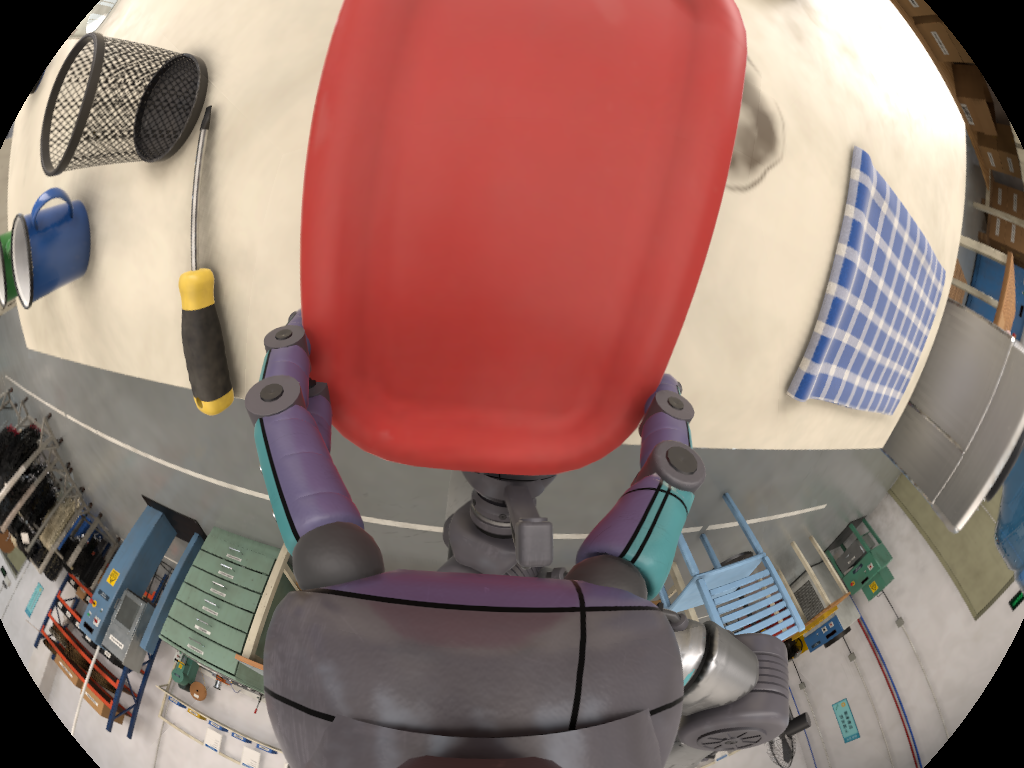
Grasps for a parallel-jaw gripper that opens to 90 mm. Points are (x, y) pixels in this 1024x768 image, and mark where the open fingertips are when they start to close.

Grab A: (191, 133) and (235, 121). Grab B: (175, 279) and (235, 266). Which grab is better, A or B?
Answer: B

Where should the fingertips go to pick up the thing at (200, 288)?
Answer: [[176, 292], [240, 299]]

